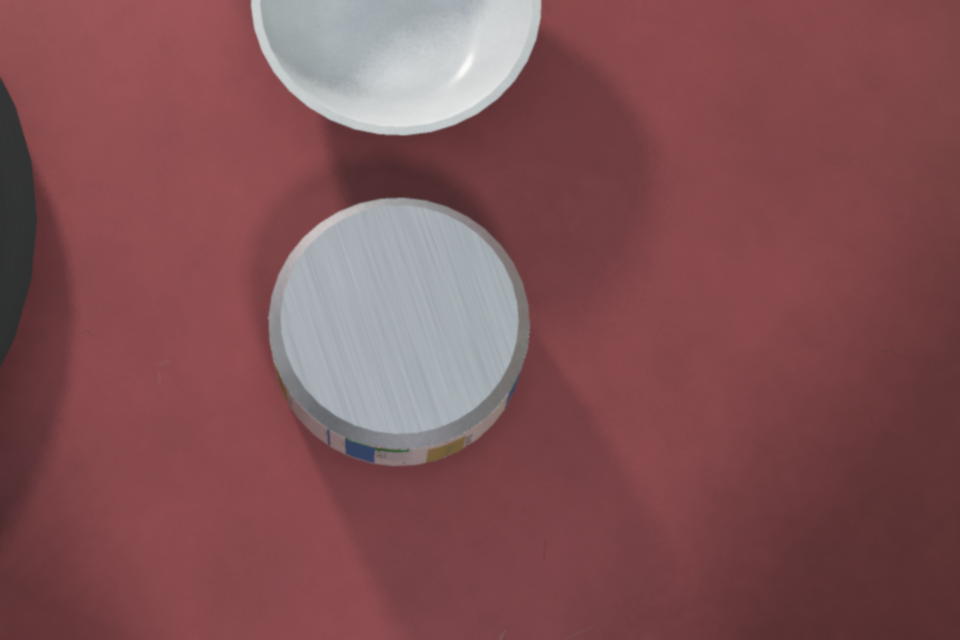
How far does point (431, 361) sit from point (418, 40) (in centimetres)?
12.9

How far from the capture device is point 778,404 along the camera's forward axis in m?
0.69

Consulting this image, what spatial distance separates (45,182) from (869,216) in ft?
0.94

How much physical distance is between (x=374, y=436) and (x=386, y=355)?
2.7cm

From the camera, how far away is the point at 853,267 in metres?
0.70

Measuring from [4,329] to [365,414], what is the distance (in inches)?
4.92

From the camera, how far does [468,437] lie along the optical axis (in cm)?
66.1

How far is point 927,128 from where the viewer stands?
720 mm

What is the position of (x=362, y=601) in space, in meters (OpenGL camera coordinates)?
(-0.039, -0.092, -0.663)

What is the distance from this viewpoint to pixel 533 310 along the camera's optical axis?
0.69 m

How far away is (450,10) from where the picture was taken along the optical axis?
28.26 inches

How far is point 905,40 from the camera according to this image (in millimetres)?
729

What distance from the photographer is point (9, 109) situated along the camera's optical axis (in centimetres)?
68.6

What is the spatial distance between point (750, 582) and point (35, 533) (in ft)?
0.78

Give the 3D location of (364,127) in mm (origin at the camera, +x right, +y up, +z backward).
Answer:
(-39, 65, -676)

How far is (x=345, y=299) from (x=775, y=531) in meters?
0.16

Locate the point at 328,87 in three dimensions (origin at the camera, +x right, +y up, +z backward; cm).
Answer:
(-5.3, 8.1, -70.1)

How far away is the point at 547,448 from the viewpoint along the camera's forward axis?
2.232 feet
